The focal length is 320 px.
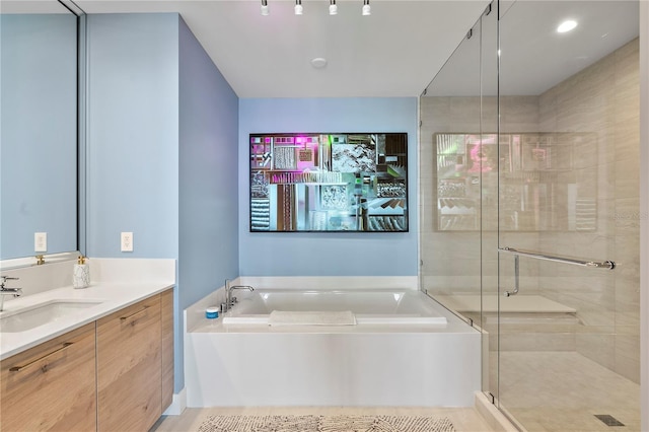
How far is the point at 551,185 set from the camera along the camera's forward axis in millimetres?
1432

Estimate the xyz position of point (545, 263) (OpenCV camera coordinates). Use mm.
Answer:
(1003, 214, 1477)

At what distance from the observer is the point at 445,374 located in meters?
2.11

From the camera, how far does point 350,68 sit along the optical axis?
268cm

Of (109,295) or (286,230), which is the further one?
(286,230)

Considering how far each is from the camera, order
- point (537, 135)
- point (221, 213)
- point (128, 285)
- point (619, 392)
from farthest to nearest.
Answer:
point (221, 213) → point (128, 285) → point (537, 135) → point (619, 392)

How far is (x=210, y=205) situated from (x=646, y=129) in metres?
2.44

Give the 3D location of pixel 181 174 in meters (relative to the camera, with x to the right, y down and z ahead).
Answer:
(-0.89, -0.25, 2.01)

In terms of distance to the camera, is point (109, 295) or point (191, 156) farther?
point (191, 156)

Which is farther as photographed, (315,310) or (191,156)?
(315,310)

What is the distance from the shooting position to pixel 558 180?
4.55 ft

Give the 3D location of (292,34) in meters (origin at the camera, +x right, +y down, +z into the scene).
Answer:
(-0.22, -1.23, 2.21)

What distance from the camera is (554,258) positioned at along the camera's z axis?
1.42 metres

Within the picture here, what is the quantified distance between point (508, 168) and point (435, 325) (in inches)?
44.7

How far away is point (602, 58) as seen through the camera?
1.17m

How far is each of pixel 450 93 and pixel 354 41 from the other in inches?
34.1

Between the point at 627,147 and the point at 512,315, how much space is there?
1021 mm

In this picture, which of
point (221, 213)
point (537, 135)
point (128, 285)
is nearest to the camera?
point (537, 135)

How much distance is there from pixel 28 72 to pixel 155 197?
0.91m

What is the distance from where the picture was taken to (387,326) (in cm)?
224

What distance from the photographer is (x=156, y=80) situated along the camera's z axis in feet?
6.52

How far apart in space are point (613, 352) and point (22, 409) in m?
1.97

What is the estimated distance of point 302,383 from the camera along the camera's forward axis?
6.90 ft
